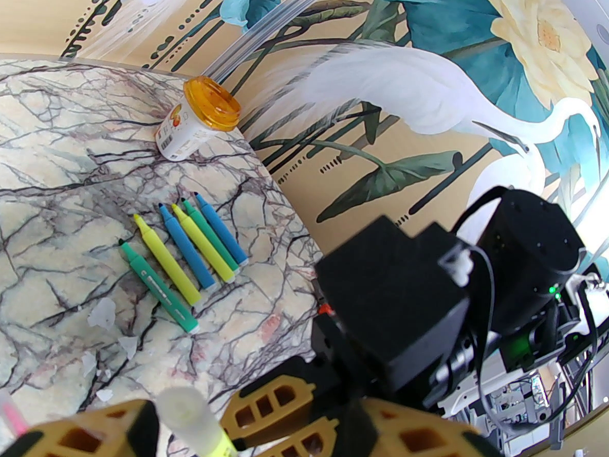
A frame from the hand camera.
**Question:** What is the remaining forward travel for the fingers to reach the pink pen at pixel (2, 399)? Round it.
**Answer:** Looks like 5 cm.

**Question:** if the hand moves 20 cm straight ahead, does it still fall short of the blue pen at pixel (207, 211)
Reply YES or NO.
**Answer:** YES

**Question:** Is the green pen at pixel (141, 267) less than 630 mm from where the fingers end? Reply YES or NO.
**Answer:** YES

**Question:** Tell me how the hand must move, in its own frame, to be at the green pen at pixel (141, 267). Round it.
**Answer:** It's 10 cm to the left, 9 cm down and 23 cm forward in the gripper's frame.

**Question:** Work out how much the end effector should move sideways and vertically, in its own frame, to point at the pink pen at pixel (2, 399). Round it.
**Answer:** In the gripper frame, pointing the fingers straight at the pink pen at pixel (2, 399) calls for a shift of 17 cm to the left and 9 cm down.

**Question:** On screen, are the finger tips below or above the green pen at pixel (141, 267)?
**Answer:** The finger tips appear below the green pen at pixel (141, 267) in the frame.

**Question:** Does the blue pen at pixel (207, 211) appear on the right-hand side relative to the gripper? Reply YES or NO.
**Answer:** NO

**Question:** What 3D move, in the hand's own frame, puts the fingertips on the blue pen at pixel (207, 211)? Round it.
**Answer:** The TCP reaches the blue pen at pixel (207, 211) after a tool-frame translation of 4 cm to the left, 9 cm down and 38 cm forward.

